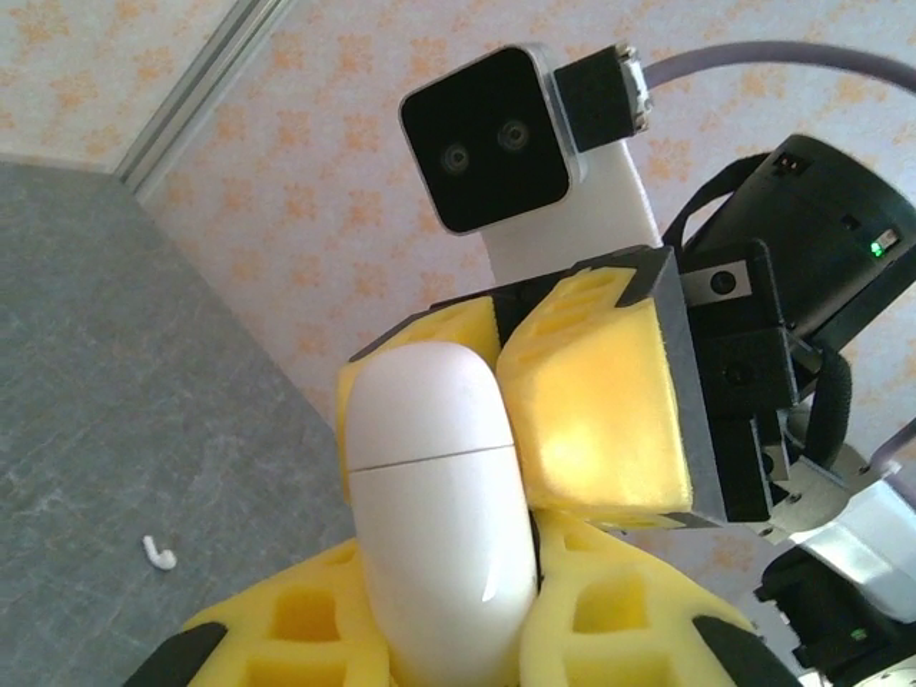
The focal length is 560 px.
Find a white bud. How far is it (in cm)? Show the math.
Location: (163, 558)
Edges: (141, 543), (174, 566)
Apparent size = √((174 - 141)² + (566 - 543)²) = 40 px
Actual size ≈ 3.2 cm
Depth = focal length · actual size / apparent size = 560 · 3.2 / 40 = 44.8 cm
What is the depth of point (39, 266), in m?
0.553
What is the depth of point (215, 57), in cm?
71.3
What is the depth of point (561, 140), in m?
0.144
